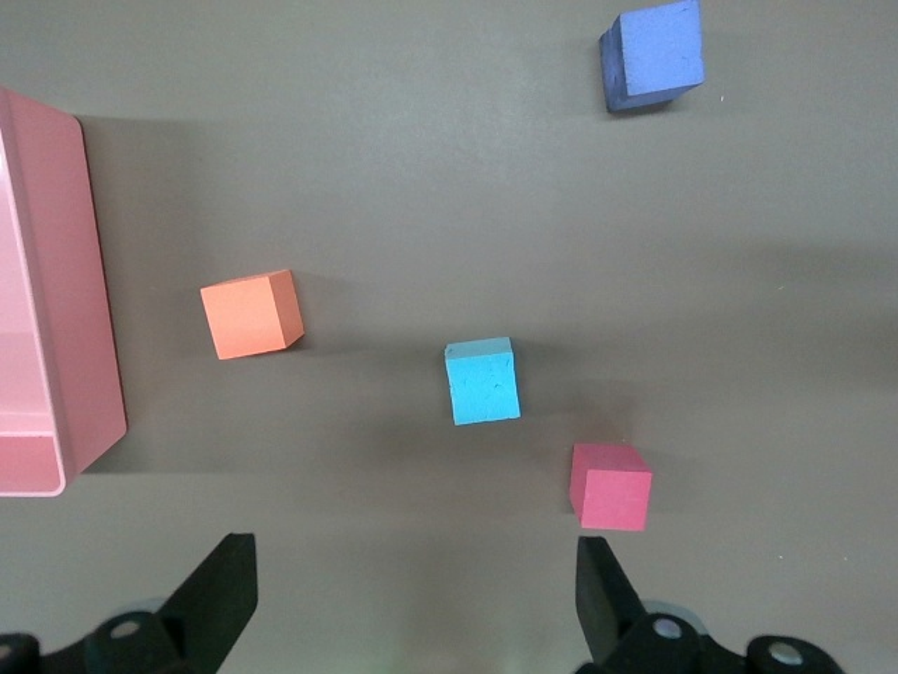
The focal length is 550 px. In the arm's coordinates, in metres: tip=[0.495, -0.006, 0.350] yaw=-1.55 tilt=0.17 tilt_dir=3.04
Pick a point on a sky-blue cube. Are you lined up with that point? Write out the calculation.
Sky-blue cube: at (479, 365)
Going straight down, the gripper lands at: (450, 313)
Offset right in the picture ≈ 0.025 m
Offset up in the picture ≈ -0.033 m
Picture right, in the arm's axes = (cos(yaw), sin(yaw)) = (cos(-1.55), sin(-1.55)) = (0.021, -1.000)
Picture up, in the arm's axes = (-sin(yaw), cos(yaw)) = (1.000, 0.021)
Move = offset right × picture right + offset up × picture up = 0.025 × (0.021, -1.000) + (-0.033) × (1.000, 0.021) = (-0.032, -0.026) m
New position = tip + move = (0.495, -0.006) + (-0.032, -0.026) = (0.463, -0.032) m
Distance to move = √((-0.032)² + (-0.026)²) = 0.041 m
Lined up (within 0.02 m)? 0.041 ≥ 0.02, so no
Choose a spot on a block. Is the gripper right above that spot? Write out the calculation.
Block: at (653, 63)
Going straight down, the gripper lands at: (450, 313)
Offset right in the picture ≈ 0.158 m
Offset up in the picture ≈ 0.201 m
Picture right, in the arm's axes = (cos(yaw), sin(yaw)) = (cos(-1.55), sin(-1.55)) = (0.021, -1.000)
Picture up, in the arm's axes = (-sin(yaw), cos(yaw)) = (1.000, 0.021)
Move = offset right × picture right + offset up × picture up = 0.158 × (0.021, -1.000) + 0.201 × (1.000, 0.021) = (0.204, -0.154) m
New position = tip + move = (0.495, -0.006) + (0.204, -0.154) = (0.699, -0.160) m
Distance to move = √(0.204² + (-0.154)²) = 0.256 m
Lined up (within 0.02 m)? 0.256 ≥ 0.02, so no
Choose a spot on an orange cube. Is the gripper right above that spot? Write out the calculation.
Orange cube: at (254, 316)
Going straight down, the gripper lands at: (450, 313)
Offset right in the picture ≈ -0.161 m
Offset up in the picture ≈ 0.012 m
Picture right, in the arm's axes = (cos(yaw), sin(yaw)) = (cos(-1.55), sin(-1.55)) = (0.021, -1.000)
Picture up, in the arm's axes = (-sin(yaw), cos(yaw)) = (1.000, 0.021)
Move = offset right × picture right + offset up × picture up = -0.161 × (0.021, -1.000) + 0.012 × (1.000, 0.021) = (0.009, 0.161) m
New position = tip + move = (0.495, -0.006) + (0.009, 0.161) = (0.504, 0.155) m
Distance to move = √(0.009² + 0.161²) = 0.161 m
Lined up (within 0.02 m)? 0.161 ≥ 0.02, so no
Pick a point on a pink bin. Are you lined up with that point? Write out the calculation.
Pink bin: at (61, 386)
Going straight down, the gripper lands at: (450, 313)
Offset right in the picture ≈ -0.314 m
Offset up in the picture ≈ -0.037 m
Picture right, in the arm's axes = (cos(yaw), sin(yaw)) = (cos(-1.55), sin(-1.55)) = (0.021, -1.000)
Picture up, in the arm's axes = (-sin(yaw), cos(yaw)) = (1.000, 0.021)
Move = offset right × picture right + offset up × picture up = -0.314 × (0.021, -1.000) + (-0.037) × (1.000, 0.021) = (-0.044, 0.313) m
New position = tip + move = (0.495, -0.006) + (-0.044, 0.313) = (0.451, 0.307) m
Distance to move = √((-0.044)² + 0.313²) = 0.316 m
Lined up (within 0.02 m)? 0.316 ≥ 0.02, so no
